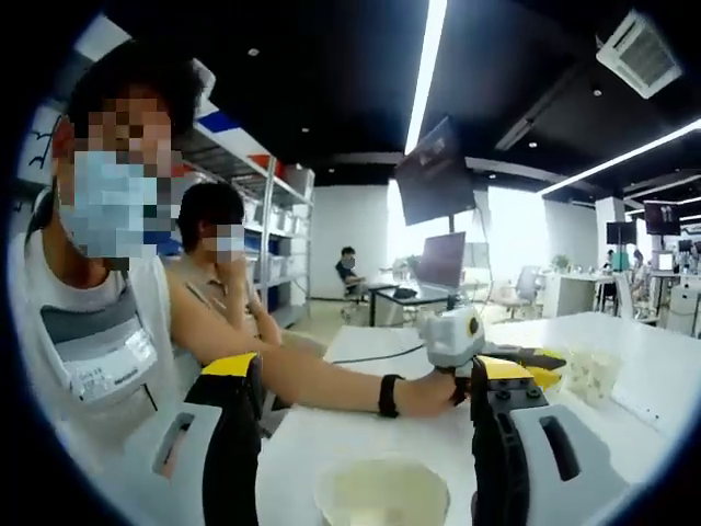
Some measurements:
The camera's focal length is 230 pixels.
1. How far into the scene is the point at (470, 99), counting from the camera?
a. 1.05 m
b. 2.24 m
b
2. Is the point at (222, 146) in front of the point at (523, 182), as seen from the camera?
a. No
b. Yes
b
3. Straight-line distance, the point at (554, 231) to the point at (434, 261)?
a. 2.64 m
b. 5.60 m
b
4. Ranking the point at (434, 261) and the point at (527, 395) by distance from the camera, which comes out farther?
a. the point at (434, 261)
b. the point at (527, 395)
a
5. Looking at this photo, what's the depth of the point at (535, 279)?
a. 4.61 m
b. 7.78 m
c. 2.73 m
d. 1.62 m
c
